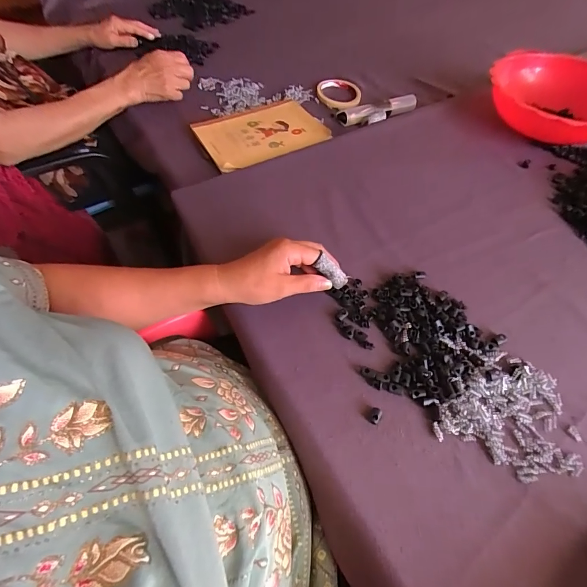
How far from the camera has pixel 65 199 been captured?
0.717 meters

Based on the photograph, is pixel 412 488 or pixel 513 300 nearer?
pixel 412 488

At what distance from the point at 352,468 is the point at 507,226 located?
1.421 ft

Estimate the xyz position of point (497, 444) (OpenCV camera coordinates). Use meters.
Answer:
(0.200, 0.148, 0.344)

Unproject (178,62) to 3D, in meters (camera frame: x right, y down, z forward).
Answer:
(-0.208, -0.417, 0.632)

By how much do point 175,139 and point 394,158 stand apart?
382 millimetres

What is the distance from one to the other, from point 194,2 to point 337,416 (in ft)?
3.618

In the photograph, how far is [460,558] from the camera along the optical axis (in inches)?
11.72

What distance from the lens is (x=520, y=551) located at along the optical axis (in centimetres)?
30.1

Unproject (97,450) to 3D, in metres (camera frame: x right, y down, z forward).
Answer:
(-0.114, 0.092, 0.205)

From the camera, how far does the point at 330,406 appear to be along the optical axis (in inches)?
14.01

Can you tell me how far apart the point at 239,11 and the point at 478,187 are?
2.801 feet

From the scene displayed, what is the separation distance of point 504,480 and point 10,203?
0.821 metres

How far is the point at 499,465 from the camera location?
33.6cm

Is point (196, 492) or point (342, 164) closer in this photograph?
point (196, 492)

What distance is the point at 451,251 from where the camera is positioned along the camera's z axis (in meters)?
0.492

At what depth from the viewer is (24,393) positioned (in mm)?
198

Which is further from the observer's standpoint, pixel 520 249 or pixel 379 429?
pixel 520 249

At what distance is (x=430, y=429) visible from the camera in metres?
0.352

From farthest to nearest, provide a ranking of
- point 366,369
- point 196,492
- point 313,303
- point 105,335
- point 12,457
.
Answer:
point 313,303 > point 366,369 > point 105,335 > point 196,492 > point 12,457

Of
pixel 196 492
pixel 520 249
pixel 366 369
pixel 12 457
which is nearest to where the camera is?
pixel 12 457

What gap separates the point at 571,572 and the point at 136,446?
36.4 cm

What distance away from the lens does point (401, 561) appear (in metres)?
0.292
